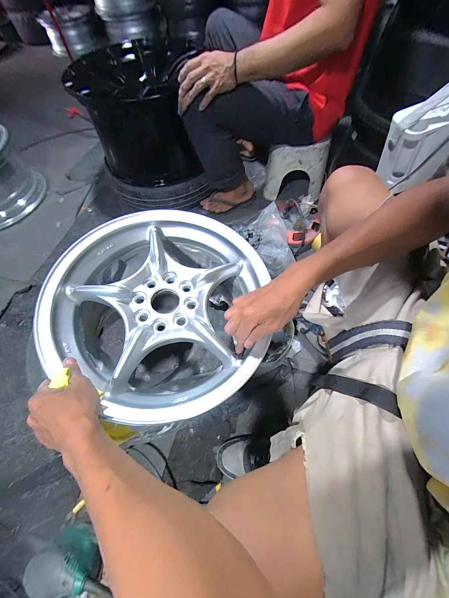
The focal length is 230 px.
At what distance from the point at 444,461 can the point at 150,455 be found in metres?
0.615

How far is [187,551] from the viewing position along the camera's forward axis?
157 millimetres

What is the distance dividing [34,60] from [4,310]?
1304mm

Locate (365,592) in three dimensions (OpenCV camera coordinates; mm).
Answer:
(121, 253, 195)

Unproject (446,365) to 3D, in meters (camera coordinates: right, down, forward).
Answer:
(0.224, 0.068, 0.230)

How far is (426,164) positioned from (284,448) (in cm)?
71.7

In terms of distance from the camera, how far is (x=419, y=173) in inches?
22.56

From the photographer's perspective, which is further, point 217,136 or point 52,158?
point 52,158

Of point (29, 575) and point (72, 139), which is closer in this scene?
point (29, 575)

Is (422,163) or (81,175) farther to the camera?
(81,175)

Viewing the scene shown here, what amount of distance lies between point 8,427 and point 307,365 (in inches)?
34.86

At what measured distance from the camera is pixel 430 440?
186 mm

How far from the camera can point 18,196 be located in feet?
3.371

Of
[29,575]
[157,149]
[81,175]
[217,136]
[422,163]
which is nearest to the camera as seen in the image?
[29,575]

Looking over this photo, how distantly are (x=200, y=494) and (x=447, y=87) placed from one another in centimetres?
104.3

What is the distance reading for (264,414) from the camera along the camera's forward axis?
62.7 cm

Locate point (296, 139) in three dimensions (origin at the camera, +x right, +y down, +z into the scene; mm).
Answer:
(255, -569, 810)

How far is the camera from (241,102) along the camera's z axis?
2.022 feet

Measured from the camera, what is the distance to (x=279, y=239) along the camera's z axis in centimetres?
80.3

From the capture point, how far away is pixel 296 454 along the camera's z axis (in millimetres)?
314

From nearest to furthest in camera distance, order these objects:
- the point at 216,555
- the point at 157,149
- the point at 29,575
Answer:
the point at 216,555 → the point at 29,575 → the point at 157,149

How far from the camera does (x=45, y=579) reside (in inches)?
16.67

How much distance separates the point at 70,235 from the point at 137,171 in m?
0.394
